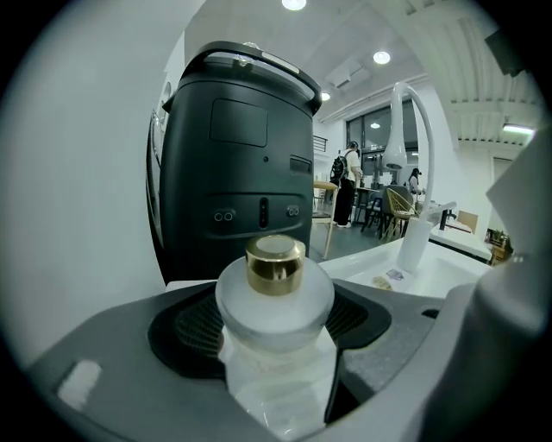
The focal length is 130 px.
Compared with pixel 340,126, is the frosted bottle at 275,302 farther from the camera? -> nope
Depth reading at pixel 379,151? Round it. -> 3.8 metres
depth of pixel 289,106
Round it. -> 0.3 metres
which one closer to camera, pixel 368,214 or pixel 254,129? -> pixel 254,129
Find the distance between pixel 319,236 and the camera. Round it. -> 1.7 metres
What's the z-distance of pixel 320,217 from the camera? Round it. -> 1.0 metres
